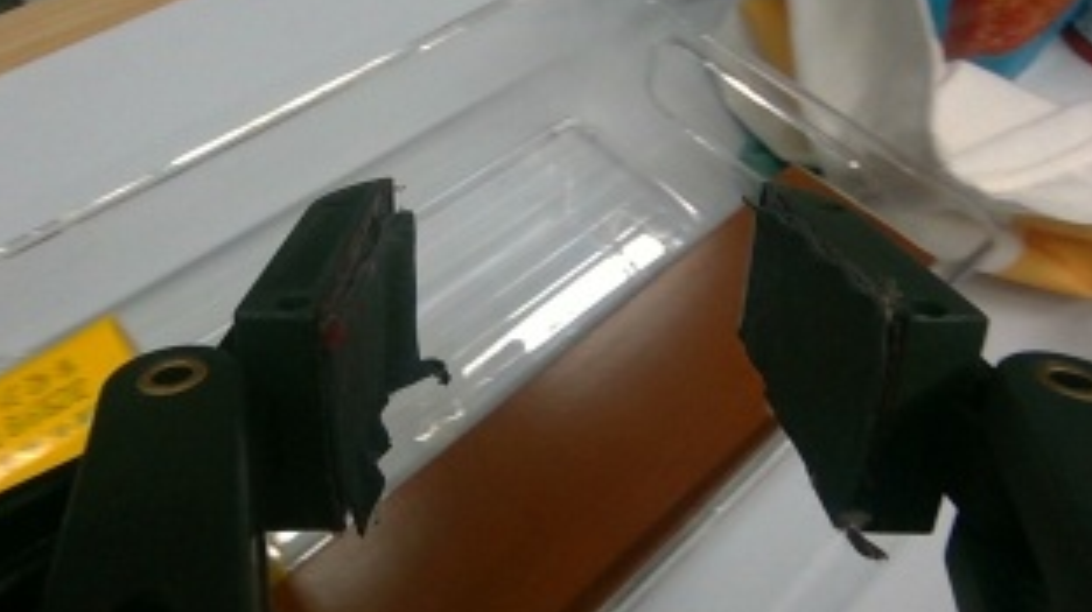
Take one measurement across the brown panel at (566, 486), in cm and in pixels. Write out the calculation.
True size ≈ 4.6 cm
Opposite edges: (501, 406), (633, 569)
Size in the image = sqrt((633 - 501)^2 + (569 - 406)^2) = 210 px
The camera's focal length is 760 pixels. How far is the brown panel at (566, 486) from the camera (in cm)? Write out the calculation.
Depth = focal length * true size / size in the image = 760 * 4.6 / 210 = 16.6 cm
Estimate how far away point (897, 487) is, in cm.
7.3
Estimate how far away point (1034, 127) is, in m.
0.237
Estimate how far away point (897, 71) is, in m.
0.223
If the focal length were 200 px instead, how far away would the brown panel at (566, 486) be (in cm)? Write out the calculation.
Depth = focal length * true size / size in the image = 200 * 4.6 / 210 = 4.4 cm
